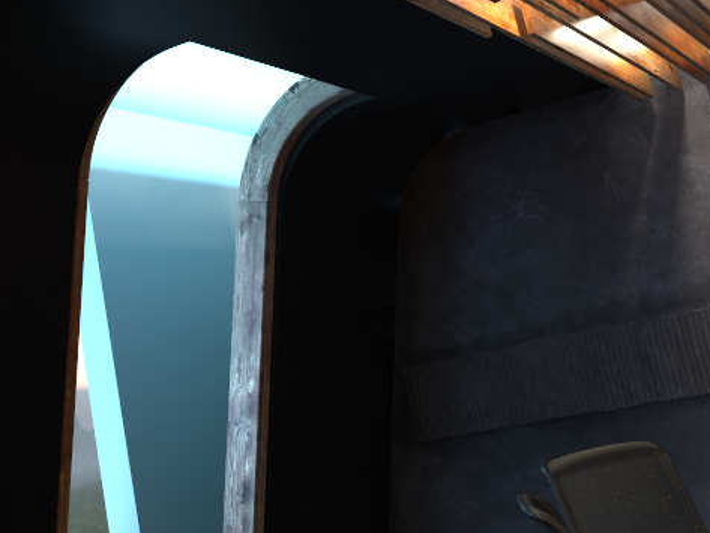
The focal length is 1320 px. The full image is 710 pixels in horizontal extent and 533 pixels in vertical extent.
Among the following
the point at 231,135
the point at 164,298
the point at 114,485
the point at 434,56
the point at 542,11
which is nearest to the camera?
the point at 542,11

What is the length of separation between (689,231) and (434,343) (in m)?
1.65

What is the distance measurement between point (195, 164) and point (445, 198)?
167cm

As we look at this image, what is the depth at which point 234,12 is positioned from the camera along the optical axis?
16.1 feet

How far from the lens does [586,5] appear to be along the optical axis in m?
5.39

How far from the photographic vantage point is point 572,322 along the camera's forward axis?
7.89 metres

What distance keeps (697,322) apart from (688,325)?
0.17ft

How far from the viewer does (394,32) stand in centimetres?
562

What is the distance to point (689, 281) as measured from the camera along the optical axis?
7.61m

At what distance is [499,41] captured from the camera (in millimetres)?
6126

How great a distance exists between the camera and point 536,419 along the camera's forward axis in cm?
795

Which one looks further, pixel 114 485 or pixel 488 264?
pixel 488 264

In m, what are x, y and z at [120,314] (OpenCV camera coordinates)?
(-1.33, 0.28, 7.53)

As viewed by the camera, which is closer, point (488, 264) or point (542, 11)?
point (542, 11)

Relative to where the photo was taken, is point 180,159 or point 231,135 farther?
point 231,135

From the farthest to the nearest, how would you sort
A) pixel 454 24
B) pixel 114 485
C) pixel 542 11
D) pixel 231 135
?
pixel 231 135 → pixel 114 485 → pixel 454 24 → pixel 542 11

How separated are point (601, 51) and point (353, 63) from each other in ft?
4.60

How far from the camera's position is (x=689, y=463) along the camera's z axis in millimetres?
7616

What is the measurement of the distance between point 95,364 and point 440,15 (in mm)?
3312

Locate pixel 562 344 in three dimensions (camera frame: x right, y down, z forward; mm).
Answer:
(1174, 426, 7890)

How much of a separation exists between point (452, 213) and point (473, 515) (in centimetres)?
177

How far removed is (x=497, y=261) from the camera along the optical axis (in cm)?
808

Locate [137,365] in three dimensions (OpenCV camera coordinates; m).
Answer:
(-1.24, 0.56, 7.57)
